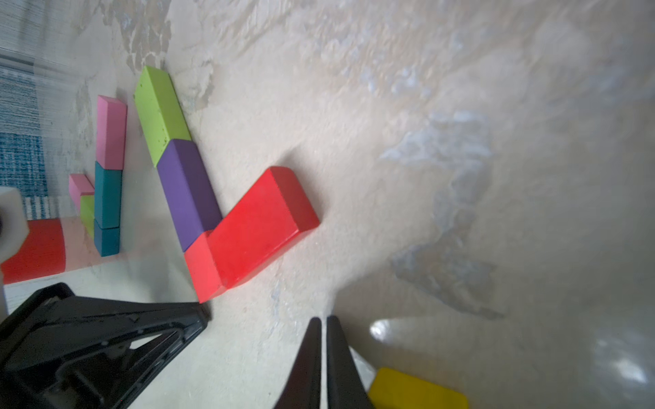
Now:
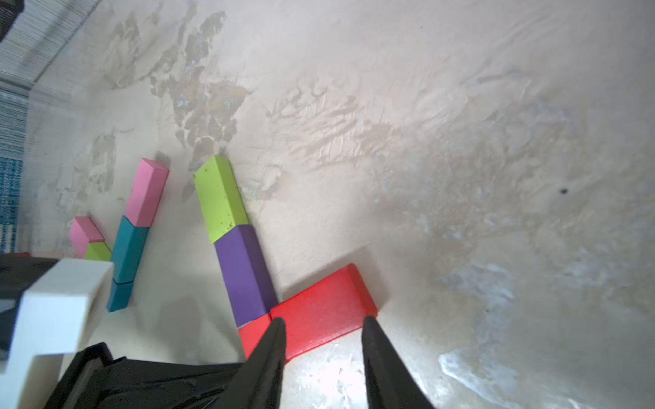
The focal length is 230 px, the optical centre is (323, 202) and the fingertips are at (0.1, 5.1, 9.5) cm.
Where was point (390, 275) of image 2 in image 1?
[329, 165]
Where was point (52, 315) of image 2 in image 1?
out of view
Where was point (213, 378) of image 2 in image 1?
[159, 314]
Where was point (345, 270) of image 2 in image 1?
[269, 171]
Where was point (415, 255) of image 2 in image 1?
[357, 128]
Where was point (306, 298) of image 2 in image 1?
[239, 212]
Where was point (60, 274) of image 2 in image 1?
out of view
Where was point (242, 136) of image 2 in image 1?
[176, 38]
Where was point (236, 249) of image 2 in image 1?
[173, 168]
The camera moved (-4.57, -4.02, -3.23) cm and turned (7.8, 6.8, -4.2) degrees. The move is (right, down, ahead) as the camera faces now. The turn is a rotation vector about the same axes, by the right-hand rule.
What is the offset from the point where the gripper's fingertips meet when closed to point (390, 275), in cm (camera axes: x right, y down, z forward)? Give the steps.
Match in image 1: (329, 165)
Lens distortion: small
Corrected for the turn = (329, 165) rotated by (-7.8, -6.8, 4.2) degrees = (303, 196)
Shift in x = 303 − 390 = -87 px
Pixels from centre = 303 − 323 = -20 px
Depth = (focal length × move right − pixels from centre × move ahead) / shift = (230 × (-4.57) − (-20) × (-3.23)) / (-87) = (-1051.1 − 64.6) / (-87) = -1115.7 / (-87) = 12.8 cm
Right of the camera ≈ 3.7 cm
Down from the camera ≈ 3.8 cm
Offset = (right, down, depth) − fingertips = (3.7, 3.8, 12.8) − (0.1, 5.1, 9.5) = (3.6, -1.3, 3.3) cm
If I closed now, would that point be between the fingertips? no
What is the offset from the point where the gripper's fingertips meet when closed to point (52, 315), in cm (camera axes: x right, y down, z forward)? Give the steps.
Match in image 1: out of view, so can't triangulate
Estimated depth ≈ 10.2 cm
Right of the camera ≈ -12.1 cm
Down from the camera ≈ 4.7 cm
Offset = (right, down, depth) − fingertips = (-12.1, 4.7, 10.2) − (0.1, 5.1, 9.5) = (-12.2, -0.4, 0.7) cm
If I closed now, would that point be between the fingertips? no
